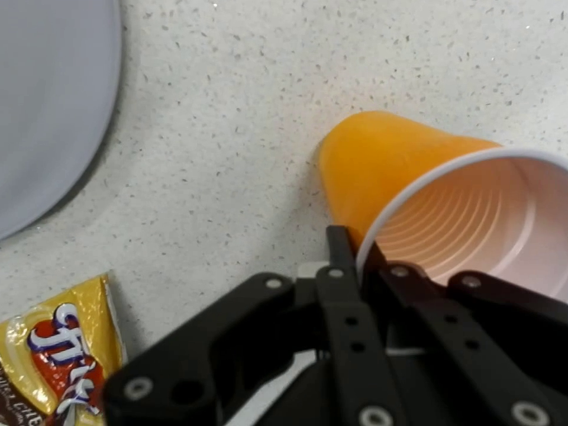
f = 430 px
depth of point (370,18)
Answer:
233 millimetres
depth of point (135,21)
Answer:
213 millimetres
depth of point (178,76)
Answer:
229 millimetres
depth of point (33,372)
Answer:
277 millimetres
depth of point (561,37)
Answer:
256 millimetres
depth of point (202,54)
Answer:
226 millimetres
